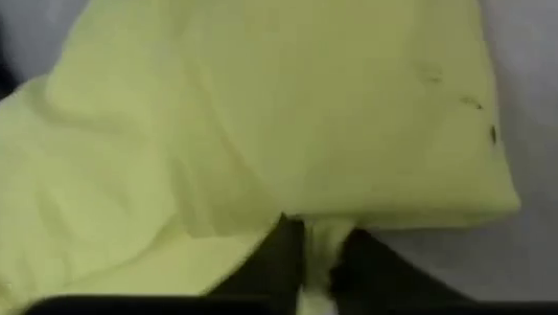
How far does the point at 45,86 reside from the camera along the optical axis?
0.613 feet

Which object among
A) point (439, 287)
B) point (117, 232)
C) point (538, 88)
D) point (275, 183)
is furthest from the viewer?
point (117, 232)

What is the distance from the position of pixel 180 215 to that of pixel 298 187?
2.51 inches

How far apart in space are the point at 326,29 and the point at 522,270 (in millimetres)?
91

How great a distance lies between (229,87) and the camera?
0.131 metres

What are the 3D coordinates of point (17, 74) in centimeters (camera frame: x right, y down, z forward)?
(-20.0, -6.3, 25.8)

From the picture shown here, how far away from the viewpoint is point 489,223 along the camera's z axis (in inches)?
3.67

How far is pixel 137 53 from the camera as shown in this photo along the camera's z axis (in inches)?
6.09

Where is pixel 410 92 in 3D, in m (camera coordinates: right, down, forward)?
(0.038, -0.019, 0.099)

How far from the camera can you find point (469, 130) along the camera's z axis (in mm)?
92

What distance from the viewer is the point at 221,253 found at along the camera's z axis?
146 millimetres

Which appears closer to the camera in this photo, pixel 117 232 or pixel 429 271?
pixel 429 271

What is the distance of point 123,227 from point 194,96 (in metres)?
0.079

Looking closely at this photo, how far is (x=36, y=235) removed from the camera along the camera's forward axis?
200 mm

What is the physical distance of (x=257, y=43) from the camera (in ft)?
0.404

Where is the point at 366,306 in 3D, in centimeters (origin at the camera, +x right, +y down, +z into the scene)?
(2.0, 3.5, 7.8)

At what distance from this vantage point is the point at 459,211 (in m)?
0.093

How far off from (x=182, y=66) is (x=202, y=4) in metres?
0.026

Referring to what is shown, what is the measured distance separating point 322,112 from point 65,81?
0.144 meters

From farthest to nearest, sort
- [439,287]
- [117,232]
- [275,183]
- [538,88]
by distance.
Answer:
[117,232]
[275,183]
[538,88]
[439,287]

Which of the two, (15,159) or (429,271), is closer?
(429,271)

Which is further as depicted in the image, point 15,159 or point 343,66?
point 15,159

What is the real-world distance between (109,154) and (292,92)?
10.5cm
